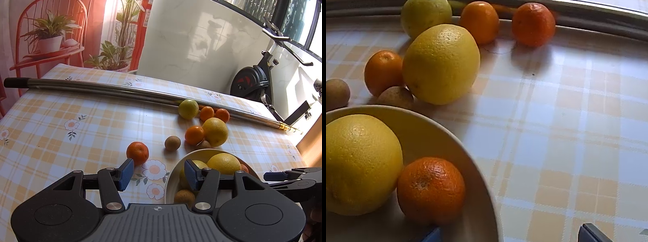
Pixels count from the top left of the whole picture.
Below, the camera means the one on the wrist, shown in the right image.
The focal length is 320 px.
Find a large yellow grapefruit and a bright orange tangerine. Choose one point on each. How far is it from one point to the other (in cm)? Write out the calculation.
Large yellow grapefruit: pixel (355, 170), depth ≈ 14.5 cm
Bright orange tangerine: pixel (431, 190), depth ≈ 15.6 cm
Difference in the image plane ≈ 3.9 cm
Depth difference = 15.6 - 14.5 = 1.1 cm
Distance = √(difference in the image plane² + depth difference²) = √(3.9² + 1.1²) = 4.1 cm
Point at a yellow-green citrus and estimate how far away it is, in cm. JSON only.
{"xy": [426, 15], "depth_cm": 25.8}
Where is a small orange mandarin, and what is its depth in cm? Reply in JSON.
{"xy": [383, 72], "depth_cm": 21.8}
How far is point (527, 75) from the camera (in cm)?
25.5
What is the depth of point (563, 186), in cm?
19.7
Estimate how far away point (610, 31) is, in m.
0.28
